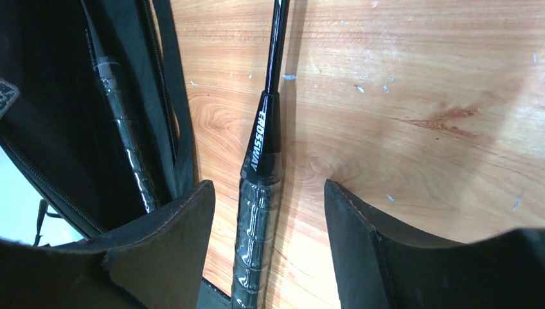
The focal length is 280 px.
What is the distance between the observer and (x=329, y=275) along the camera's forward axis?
17.5 centimetres

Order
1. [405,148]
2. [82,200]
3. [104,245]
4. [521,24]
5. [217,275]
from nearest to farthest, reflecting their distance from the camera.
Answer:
[104,245] < [521,24] < [405,148] < [82,200] < [217,275]

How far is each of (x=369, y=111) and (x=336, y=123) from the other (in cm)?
1.8

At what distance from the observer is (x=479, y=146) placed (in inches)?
4.09

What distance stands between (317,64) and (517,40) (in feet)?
0.239

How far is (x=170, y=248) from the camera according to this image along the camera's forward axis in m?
0.086

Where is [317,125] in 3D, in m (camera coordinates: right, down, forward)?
(0.025, -0.014, 0.144)

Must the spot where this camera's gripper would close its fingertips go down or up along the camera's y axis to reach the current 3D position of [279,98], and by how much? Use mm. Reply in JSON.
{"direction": "up", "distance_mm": 48}

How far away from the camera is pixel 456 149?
4.29 inches

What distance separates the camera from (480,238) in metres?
0.114

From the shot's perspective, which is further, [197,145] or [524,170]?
[197,145]

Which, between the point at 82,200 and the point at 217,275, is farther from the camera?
the point at 217,275

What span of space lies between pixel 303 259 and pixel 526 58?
0.152 m

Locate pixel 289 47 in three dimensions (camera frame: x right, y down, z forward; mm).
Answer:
(10, -53, 139)

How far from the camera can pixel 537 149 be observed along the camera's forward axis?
9.4 cm

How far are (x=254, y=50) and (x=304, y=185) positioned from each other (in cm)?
8.1

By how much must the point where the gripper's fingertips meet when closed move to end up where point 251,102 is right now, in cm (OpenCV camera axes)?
(-0.5, -4.9, 1.7)

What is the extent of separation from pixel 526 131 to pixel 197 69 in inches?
6.75

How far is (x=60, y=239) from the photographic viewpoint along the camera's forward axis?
344 millimetres

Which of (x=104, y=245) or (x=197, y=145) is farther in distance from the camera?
(x=197, y=145)

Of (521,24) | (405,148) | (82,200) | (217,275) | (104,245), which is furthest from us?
(217,275)

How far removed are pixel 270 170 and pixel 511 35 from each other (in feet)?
0.364

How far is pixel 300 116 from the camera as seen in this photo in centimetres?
14.9

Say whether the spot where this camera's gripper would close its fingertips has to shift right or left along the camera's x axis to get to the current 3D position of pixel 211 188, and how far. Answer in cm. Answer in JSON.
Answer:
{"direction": "left", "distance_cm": 2.4}

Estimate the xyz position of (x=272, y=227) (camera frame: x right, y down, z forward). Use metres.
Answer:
(0.002, 0.047, 0.174)

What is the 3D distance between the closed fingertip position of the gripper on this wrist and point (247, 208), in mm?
22

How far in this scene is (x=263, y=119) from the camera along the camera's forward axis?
14.1cm
